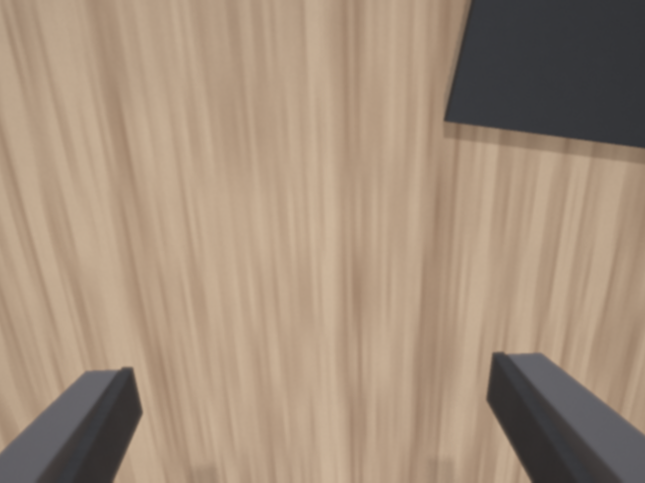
Checking: how far is the surface at (192,224) from the surface at (43,103)?
4.9 centimeters.
What's the distance between the surface at (57,257) and the surface at (423,190)?
10.7 centimeters.
If you stretched a string from the surface at (326,162) straight to the surface at (229,0), how long would it be?
4.6 centimeters.
How far is the surface at (192,224) from me, looking through this camera?
12.8 centimeters.
Is the surface at (423,190) nearer than 20 centimeters to the camera or not? True or false?
True.
What distance separates the surface at (366,185) from the camera?
12.7 centimeters.
